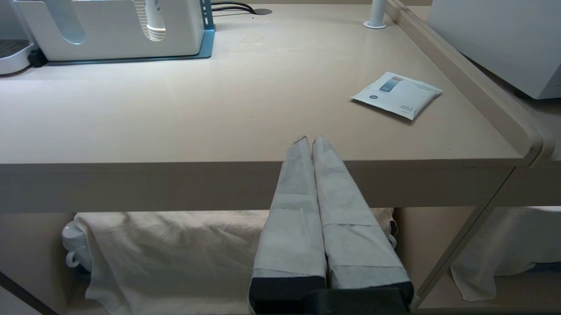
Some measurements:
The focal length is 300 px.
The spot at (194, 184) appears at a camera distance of three hundred eighty-seven millimetres.
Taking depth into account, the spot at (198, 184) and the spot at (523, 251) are seven hundred seventy-one millimetres apart.
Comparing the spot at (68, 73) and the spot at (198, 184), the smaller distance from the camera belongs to the spot at (198, 184).
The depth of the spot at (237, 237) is six hundred seventy-one millimetres.
